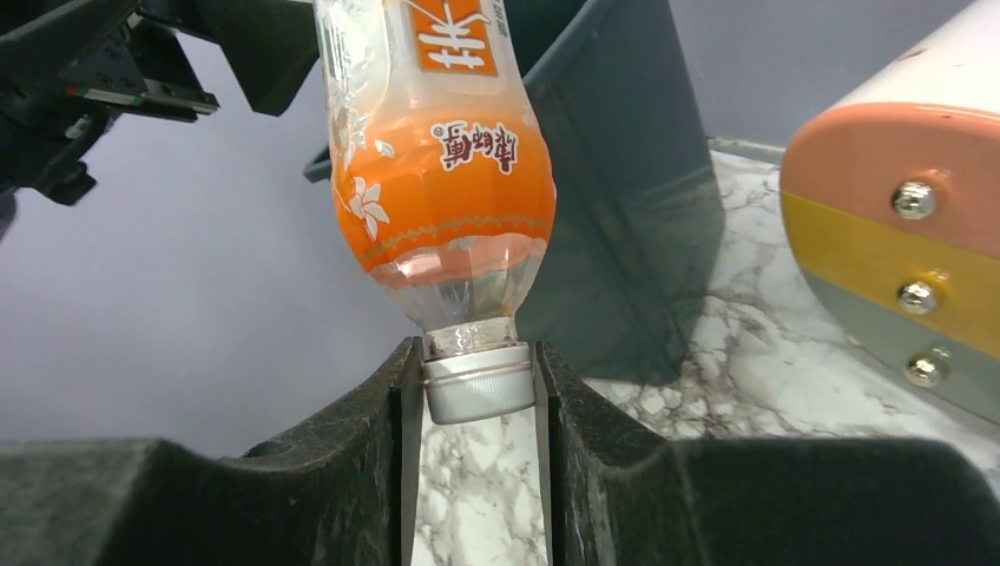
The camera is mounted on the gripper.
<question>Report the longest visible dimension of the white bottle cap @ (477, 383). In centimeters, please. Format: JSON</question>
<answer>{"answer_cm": 2.6}</answer>
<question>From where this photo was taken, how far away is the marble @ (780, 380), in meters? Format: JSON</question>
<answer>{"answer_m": 0.460}</answer>
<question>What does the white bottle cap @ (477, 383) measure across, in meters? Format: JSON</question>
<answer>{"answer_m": 0.016}</answer>
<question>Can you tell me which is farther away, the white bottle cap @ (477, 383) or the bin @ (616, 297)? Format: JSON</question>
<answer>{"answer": "bin"}</answer>
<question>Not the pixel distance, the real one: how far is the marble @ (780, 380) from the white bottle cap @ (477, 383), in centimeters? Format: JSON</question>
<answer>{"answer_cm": 42.7}</answer>
